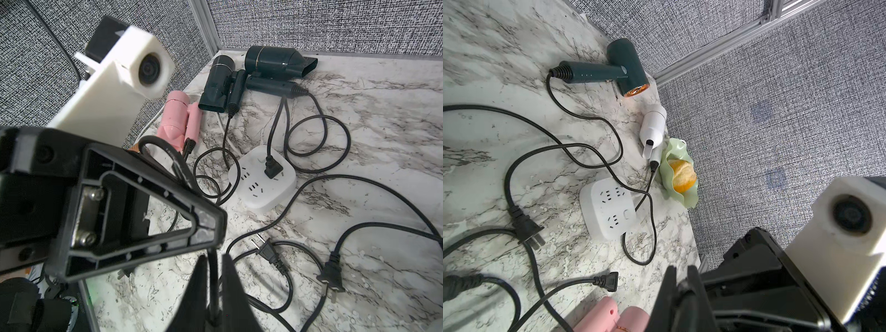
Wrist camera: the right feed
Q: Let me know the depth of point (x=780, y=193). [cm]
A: It's roughly 63.4 centimeters from the lens.
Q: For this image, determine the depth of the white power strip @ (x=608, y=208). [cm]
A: That's 31.6 centimeters.
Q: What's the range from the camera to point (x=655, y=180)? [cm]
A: Its depth is about 54.2 centimeters.
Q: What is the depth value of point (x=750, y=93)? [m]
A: About 0.666 meters.
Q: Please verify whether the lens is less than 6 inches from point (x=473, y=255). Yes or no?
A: No
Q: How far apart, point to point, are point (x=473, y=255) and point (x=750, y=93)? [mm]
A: Around 766 millimeters.
